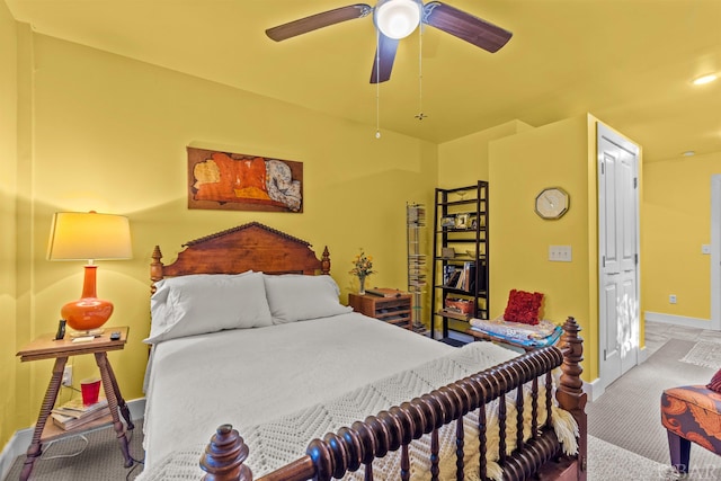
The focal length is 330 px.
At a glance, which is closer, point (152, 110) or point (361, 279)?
point (152, 110)

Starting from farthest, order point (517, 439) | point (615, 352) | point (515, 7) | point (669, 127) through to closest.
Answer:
point (669, 127) → point (615, 352) → point (515, 7) → point (517, 439)

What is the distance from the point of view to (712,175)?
4.47m

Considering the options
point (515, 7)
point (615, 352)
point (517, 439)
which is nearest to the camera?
point (517, 439)

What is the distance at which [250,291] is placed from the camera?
2.34m

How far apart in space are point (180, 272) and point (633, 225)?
425 centimetres

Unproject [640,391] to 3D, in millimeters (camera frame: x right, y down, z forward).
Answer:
(2376, 1281, 2760)

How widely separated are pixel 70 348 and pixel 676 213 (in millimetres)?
7051

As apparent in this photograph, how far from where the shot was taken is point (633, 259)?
3.27 meters

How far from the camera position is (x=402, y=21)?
4.85 feet

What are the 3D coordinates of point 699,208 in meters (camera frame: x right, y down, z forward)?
(4.79, -0.45, 4.61)

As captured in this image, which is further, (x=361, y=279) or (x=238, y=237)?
(x=361, y=279)

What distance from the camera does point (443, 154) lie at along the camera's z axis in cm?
427

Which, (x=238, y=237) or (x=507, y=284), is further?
(x=507, y=284)

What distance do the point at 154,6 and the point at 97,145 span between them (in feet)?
3.41

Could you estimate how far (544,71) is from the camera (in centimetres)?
248

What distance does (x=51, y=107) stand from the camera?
84.4 inches

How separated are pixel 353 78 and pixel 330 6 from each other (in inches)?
30.3

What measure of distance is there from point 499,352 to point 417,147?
3077mm

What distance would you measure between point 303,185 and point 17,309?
217cm

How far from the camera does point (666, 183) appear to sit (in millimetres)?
4906

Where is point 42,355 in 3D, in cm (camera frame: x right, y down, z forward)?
(-173, 62, 176)

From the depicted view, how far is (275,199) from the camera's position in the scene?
9.75ft
